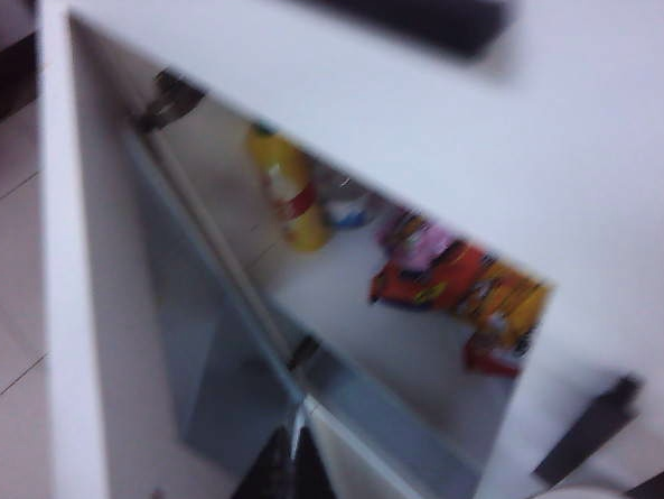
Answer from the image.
What is the distance between the camera and the surface at (x=513, y=194) (cm)? 15.3cm.
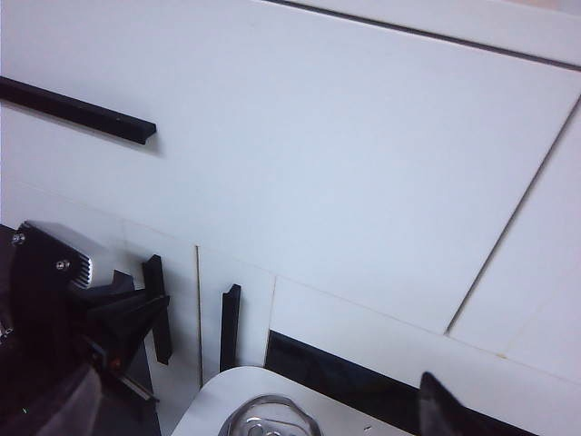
What is the distance between the camera and the surface at (x=303, y=417) (cm)? 23.4cm.
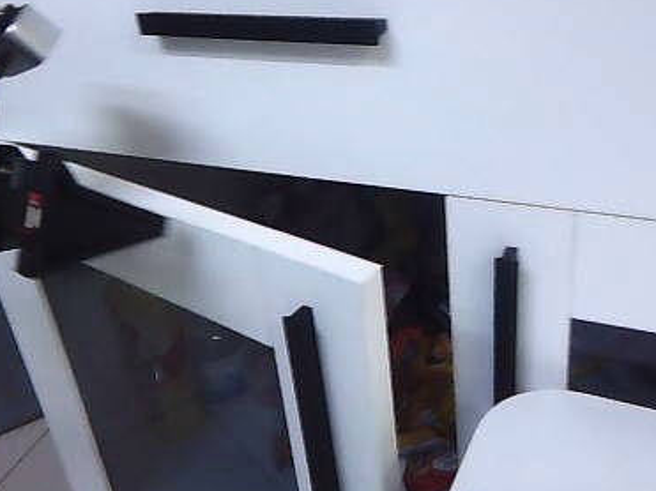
What is the distance between the camera and the surface at (x=458, y=242) (cm)? 45.7cm.
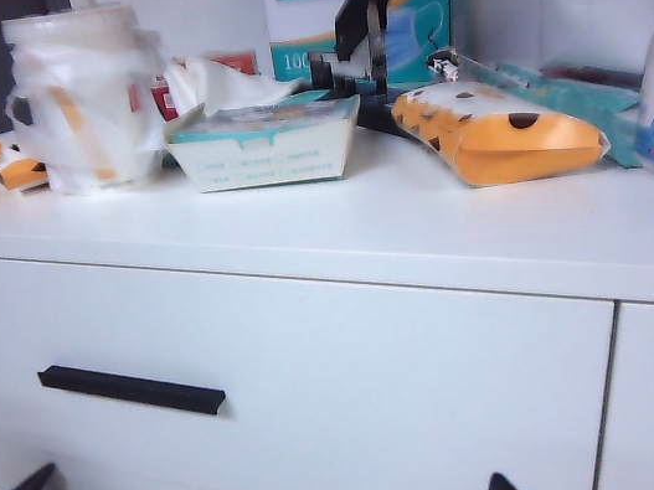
What is the distance between the camera and the surface at (x=135, y=344) (cm)? 38.1cm.
